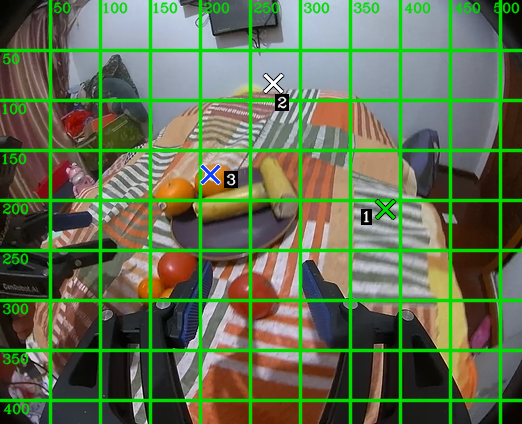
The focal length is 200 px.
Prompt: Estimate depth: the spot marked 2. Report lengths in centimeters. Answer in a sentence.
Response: Judging by eye, the spot marked 2 is 108.5 cm from the camera.

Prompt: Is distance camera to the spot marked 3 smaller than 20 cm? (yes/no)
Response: No

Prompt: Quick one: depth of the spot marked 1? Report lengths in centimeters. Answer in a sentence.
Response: The z-distance from the camera to the spot marked 1 is 26.0 cm.

